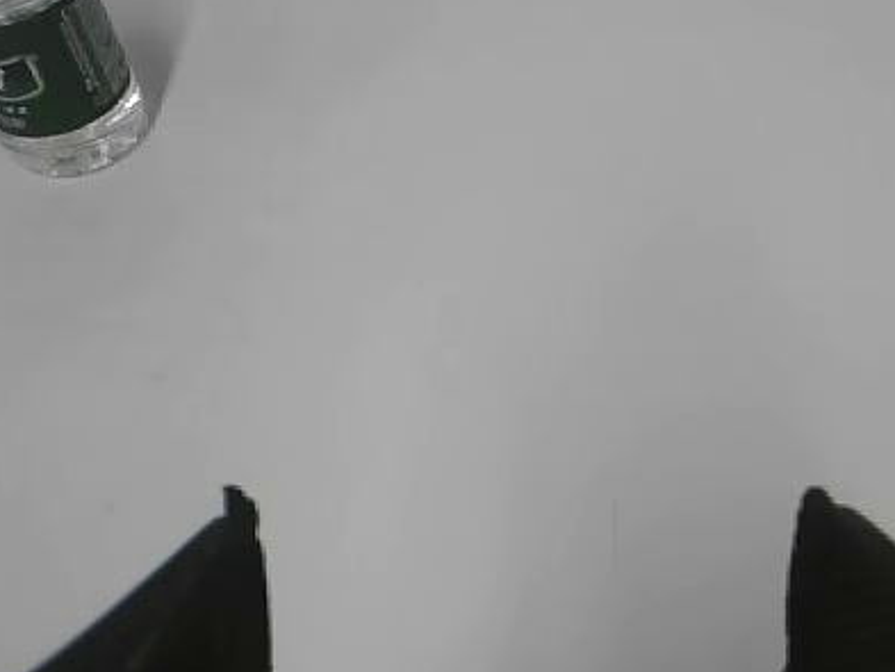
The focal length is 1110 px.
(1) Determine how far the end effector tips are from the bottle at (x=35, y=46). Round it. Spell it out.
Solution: Fourteen inches
